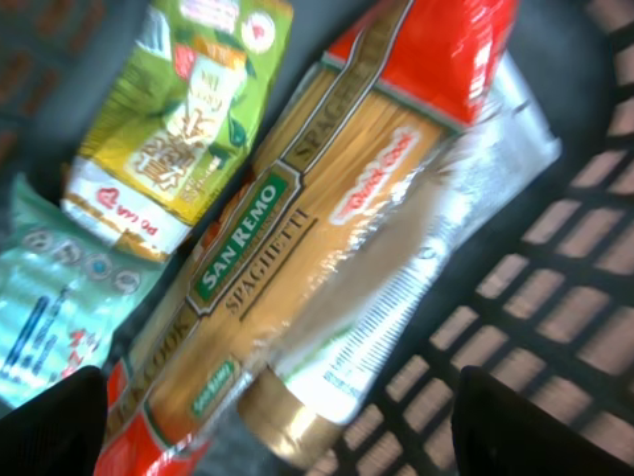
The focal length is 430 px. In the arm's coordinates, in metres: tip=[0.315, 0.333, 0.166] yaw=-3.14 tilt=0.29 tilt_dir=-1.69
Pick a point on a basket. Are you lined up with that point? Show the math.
Basket: at (556, 306)
Where the gripper would land: (262, 282)
Offset right in the picture ≈ 0.127 m
Offset up in the picture ≈ -0.008 m
Picture right, in the arm's axes = (cos(yaw), sin(yaw)) = (cos(-3.14), sin(-3.14)) = (-1.000, -0.002)
Picture up, in the arm's axes = (-sin(yaw), cos(yaw)) = (0.002, -1.000)
Move = offset right × picture right + offset up × picture up = 0.127 × (-1.000, -0.002) + (-0.008) × (0.002, -1.000) = (-0.127, 0.008) m
New position = tip + move = (0.315, 0.333) + (-0.127, 0.008) = (0.188, 0.341) m
Length of the move = √((-0.127)² + 0.008²) = 0.127 m
Lined up (within 0.02 m)? 0.127 ≥ 0.02, so no
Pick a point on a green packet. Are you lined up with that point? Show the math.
Green packet: at (167, 146)
Where the gripper would land: (262, 282)
Offset right in the picture ≈ -0.044 m
Offset up in the picture ≈ 0.058 m
Picture right, in the arm's axes = (cos(yaw), sin(yaw)) = (cos(-3.14), sin(-3.14)) = (-1.000, -0.002)
Picture up, in the arm's axes = (-sin(yaw), cos(yaw)) = (0.002, -1.000)
Move = offset right × picture right + offset up × picture up = -0.044 × (-1.000, -0.002) + 0.058 × (0.002, -1.000) = (0.044, -0.058) m
New position = tip + move = (0.315, 0.333) + (0.044, -0.058) = (0.359, 0.275) m
Length of the move = √(0.044² + (-0.058)²) = 0.073 m
Lined up (within 0.02 m)? 0.073 ≥ 0.02, so no
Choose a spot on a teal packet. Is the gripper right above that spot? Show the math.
Teal packet: at (69, 288)
Where the gripper would land: (262, 282)
Offset right in the picture ≈ -0.097 m
Offset up in the picture ≈ -0.012 m
Picture right, in the arm's axes = (cos(yaw), sin(yaw)) = (cos(-3.14), sin(-3.14)) = (-1.000, -0.002)
Picture up, in the arm's axes = (-sin(yaw), cos(yaw)) = (0.002, -1.000)
Move = offset right × picture right + offset up × picture up = -0.097 × (-1.000, -0.002) + (-0.012) × (0.002, -1.000) = (0.097, 0.012) m
New position = tip + move = (0.315, 0.333) + (0.097, 0.012) = (0.412, 0.345) m
Length of the move = √(0.097² + 0.012²) = 0.098 m
Lined up (within 0.02 m)? 0.098 ≥ 0.02, so no
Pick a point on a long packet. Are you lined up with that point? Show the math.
Long packet: at (383, 107)
Where the gripper would land: (262, 282)
Offset right in the picture ≈ 0.051 m
Offset up in the picture ≈ 0.075 m
Picture right, in the arm's axes = (cos(yaw), sin(yaw)) = (cos(-3.14), sin(-3.14)) = (-1.000, -0.002)
Picture up, in the arm's axes = (-sin(yaw), cos(yaw)) = (0.002, -1.000)
Move = offset right × picture right + offset up × picture up = 0.051 × (-1.000, -0.002) + 0.075 × (0.002, -1.000) = (-0.051, -0.075) m
New position = tip + move = (0.315, 0.333) + (-0.051, -0.075) = (0.264, 0.258) m
Length of the move = √((-0.051)² + (-0.075)²) = 0.091 m
Lined up (within 0.02 m)? 0.091 ≥ 0.02, so no
